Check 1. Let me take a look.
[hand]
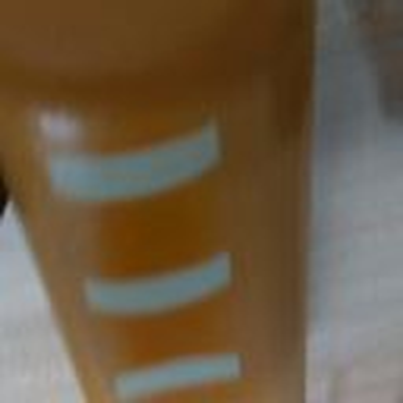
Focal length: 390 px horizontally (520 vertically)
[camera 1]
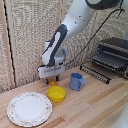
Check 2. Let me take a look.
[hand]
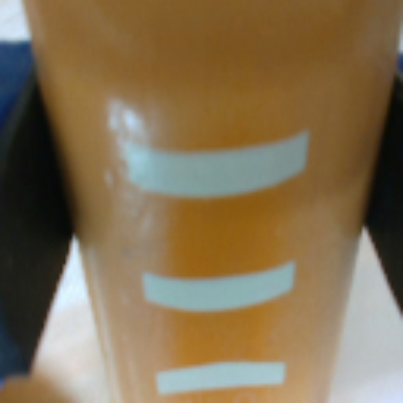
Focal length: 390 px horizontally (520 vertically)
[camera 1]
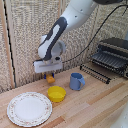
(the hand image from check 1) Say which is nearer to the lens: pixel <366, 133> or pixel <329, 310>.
pixel <366, 133>
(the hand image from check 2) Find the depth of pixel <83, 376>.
around 18.7 cm
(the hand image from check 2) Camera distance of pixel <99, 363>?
around 18.4 cm
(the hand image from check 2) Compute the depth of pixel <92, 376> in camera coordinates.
around 18.7 cm
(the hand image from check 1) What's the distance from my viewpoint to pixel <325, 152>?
around 7.7 cm
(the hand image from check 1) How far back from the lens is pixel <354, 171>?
around 7.9 cm
